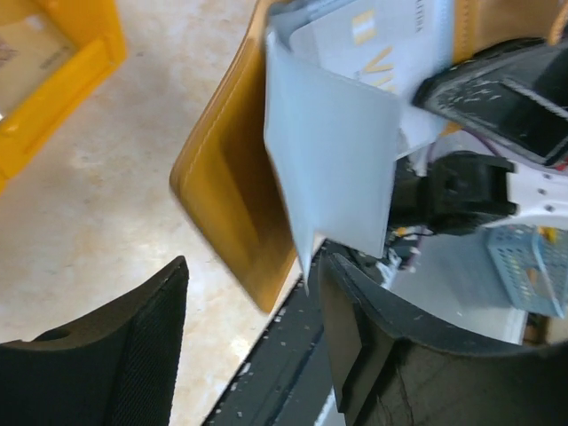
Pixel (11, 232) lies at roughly 0.233 metres from the camera.
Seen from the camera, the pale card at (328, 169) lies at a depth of 0.127 metres.
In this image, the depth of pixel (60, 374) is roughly 0.049 metres.
